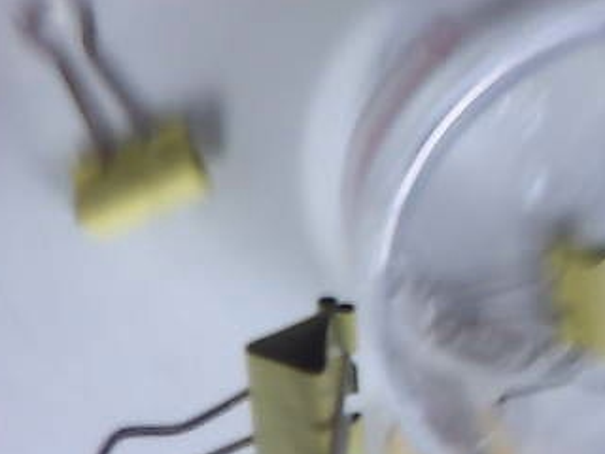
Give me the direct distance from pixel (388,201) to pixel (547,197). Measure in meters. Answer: It comes to 0.037 meters.
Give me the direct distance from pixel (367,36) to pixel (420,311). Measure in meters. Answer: It comes to 0.065 meters.
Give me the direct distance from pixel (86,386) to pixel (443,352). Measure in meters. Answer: It comes to 0.082 meters.
